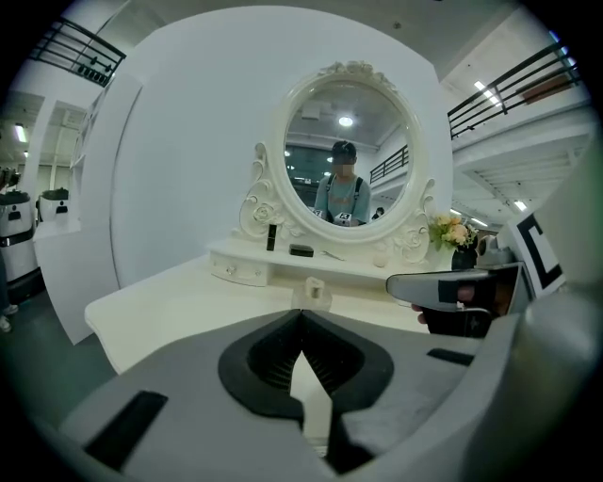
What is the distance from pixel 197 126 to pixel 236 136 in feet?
0.729

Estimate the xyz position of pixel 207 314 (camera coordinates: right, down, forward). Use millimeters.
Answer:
(-179, 143, 228)

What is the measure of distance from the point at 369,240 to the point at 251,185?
412mm

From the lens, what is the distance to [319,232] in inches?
16.59

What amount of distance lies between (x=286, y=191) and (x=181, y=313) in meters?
0.398

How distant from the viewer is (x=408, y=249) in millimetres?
411

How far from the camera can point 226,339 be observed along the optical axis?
0.061 m

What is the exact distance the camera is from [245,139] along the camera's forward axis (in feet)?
1.338

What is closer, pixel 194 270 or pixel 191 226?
pixel 194 270

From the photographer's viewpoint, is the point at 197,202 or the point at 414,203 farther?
the point at 197,202

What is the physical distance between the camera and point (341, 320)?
0.087m

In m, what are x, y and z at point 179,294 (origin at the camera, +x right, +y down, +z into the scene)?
(-0.277, 0.122, 0.257)

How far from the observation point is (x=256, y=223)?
43.5 centimetres

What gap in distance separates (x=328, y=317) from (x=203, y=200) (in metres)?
0.571

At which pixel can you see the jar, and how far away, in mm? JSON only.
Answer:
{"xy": [312, 294], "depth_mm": 214}

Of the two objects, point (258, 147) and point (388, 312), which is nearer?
point (388, 312)

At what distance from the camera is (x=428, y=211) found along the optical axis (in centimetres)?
39.1

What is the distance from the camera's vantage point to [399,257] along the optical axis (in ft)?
1.380
